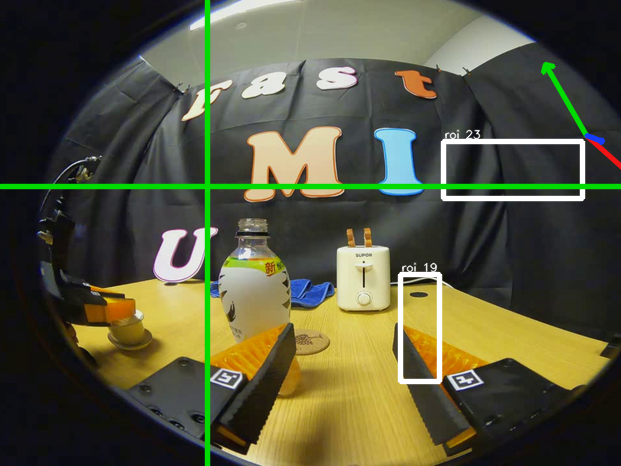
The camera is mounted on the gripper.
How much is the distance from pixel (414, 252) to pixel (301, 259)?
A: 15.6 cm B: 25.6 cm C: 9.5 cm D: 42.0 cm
D
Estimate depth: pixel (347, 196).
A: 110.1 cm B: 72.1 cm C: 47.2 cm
B
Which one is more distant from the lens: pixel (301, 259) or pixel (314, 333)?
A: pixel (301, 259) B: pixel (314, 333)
A
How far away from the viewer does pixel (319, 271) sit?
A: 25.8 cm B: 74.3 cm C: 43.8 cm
B
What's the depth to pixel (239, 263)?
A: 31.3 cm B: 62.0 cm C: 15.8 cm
C
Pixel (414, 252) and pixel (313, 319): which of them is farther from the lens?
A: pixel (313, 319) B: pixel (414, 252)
B
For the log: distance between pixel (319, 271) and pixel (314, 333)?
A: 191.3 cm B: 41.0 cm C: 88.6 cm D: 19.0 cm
B
